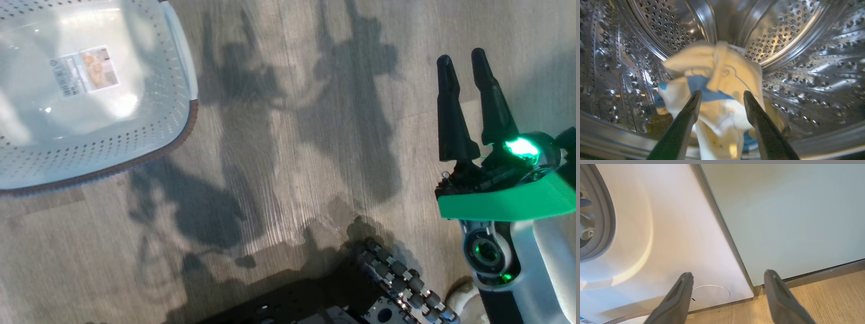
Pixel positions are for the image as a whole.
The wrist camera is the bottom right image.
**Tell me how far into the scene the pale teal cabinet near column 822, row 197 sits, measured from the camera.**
Approximately 26.7 centimetres.

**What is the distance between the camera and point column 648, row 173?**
About 24.1 centimetres from the camera.

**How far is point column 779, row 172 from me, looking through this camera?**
About 24.1 centimetres.

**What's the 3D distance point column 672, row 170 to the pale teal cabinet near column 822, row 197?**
Around 22.4 centimetres.

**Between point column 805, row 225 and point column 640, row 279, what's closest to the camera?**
Pretty sure it's point column 805, row 225.

